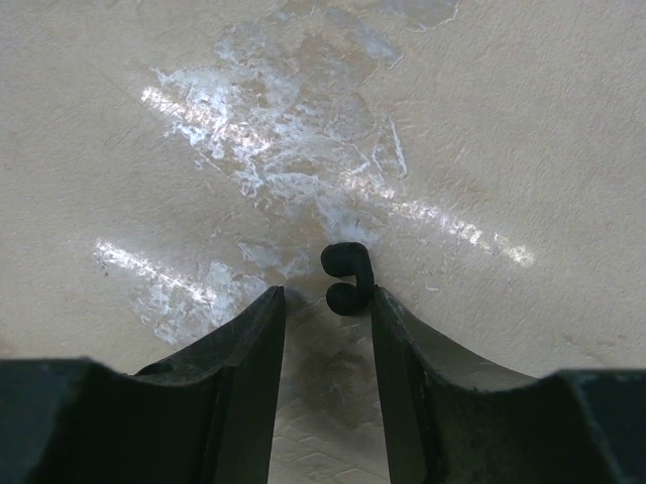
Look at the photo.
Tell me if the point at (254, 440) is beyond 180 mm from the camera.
Nope.
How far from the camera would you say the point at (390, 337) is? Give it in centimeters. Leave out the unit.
9.9
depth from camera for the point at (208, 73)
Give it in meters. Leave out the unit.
0.150
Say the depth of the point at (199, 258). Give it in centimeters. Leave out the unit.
15.4
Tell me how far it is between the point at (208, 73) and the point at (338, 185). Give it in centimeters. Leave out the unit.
6.5
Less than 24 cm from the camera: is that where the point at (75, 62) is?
Yep.
